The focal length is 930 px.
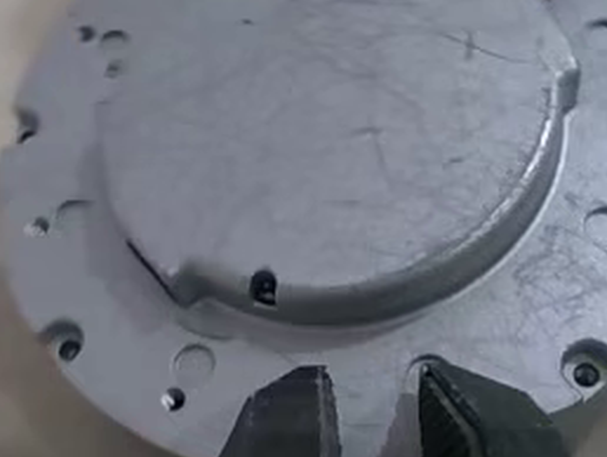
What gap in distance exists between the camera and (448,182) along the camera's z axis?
11.1 centimetres

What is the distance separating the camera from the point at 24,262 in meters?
0.119

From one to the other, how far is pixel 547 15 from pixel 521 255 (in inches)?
1.33

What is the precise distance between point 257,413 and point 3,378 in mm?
80

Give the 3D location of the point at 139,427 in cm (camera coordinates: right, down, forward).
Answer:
(-2.0, 2.4, 10.8)

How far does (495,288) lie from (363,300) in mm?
17

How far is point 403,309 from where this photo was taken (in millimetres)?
110

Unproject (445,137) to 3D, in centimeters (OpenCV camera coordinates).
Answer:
(1.7, -1.1, 11.4)

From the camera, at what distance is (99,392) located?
11.0 cm

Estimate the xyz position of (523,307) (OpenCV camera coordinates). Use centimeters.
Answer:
(2.6, 1.0, 11.1)

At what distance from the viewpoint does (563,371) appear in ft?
0.354

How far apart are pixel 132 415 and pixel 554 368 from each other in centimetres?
5.0

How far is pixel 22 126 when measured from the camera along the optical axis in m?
0.133

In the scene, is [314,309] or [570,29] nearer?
[314,309]

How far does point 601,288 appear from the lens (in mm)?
112

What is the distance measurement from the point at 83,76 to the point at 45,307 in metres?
0.036

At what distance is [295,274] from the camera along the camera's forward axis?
10.6cm

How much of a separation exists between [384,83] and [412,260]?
2.6 centimetres

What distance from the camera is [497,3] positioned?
12.6cm
